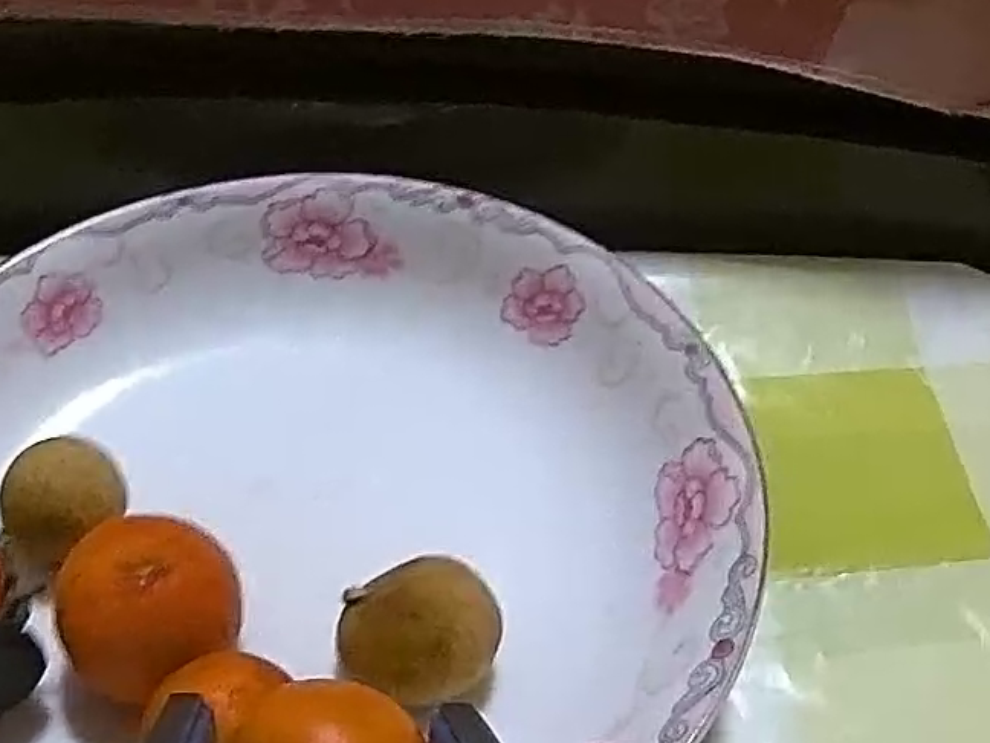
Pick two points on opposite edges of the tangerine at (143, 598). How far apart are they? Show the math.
Real size: about 3.3 cm
Edges: (66, 653), (220, 545)
Apparent size = sqrt((220 - 66)^2 + (653 - 545)^2) = 188 px
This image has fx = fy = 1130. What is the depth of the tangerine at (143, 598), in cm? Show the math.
Depth = focal length * real size / apparent size = 1130 * 3.3 / 188 = 19.8 cm
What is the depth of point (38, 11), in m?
0.265
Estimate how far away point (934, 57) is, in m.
0.237
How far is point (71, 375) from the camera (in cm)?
25.3
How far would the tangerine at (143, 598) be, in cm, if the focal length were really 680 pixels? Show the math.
Depth = focal length * real size / apparent size = 680 * 3.3 / 188 = 11.9 cm
